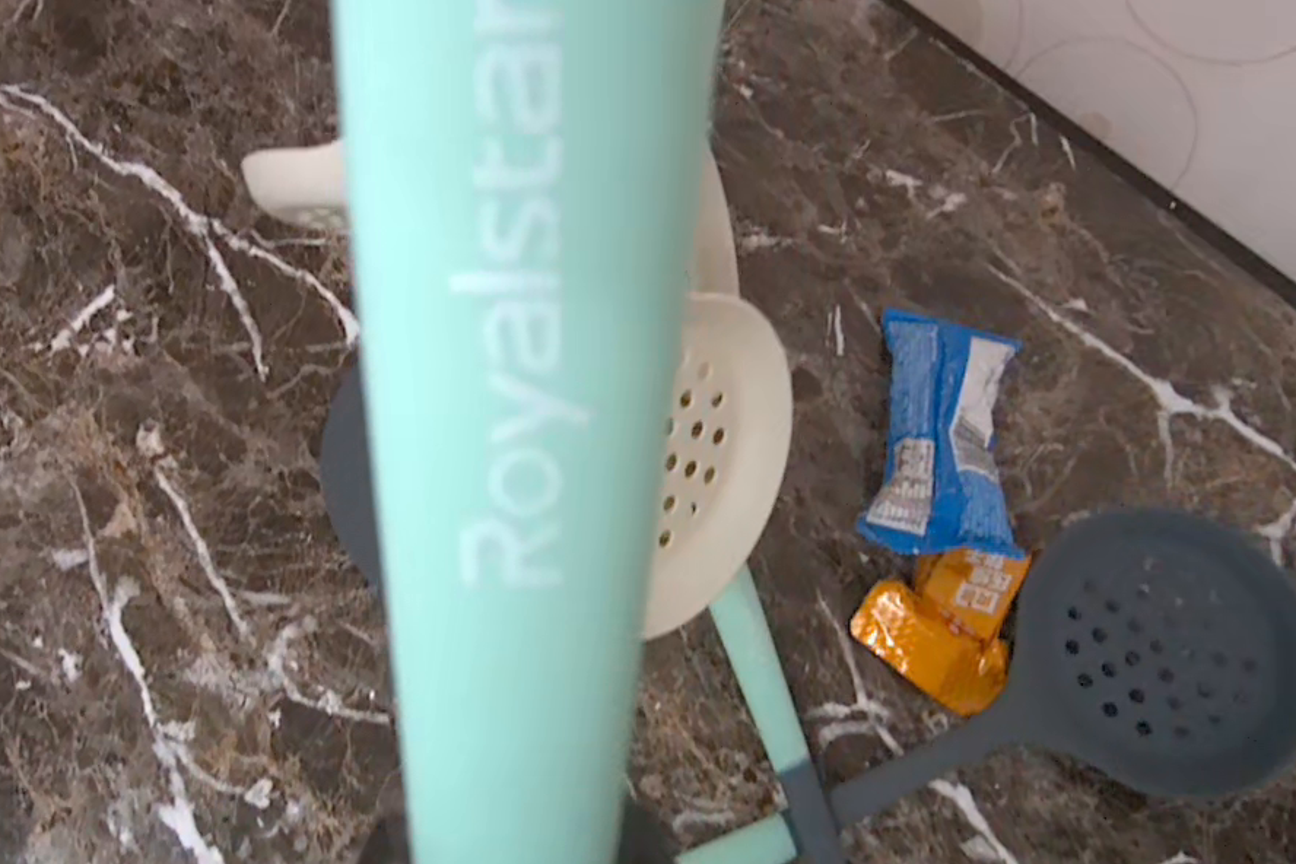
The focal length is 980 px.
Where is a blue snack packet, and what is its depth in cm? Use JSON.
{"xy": [942, 501], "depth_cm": 41.1}
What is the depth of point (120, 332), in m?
0.466
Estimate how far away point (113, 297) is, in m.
0.475
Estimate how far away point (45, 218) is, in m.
0.495
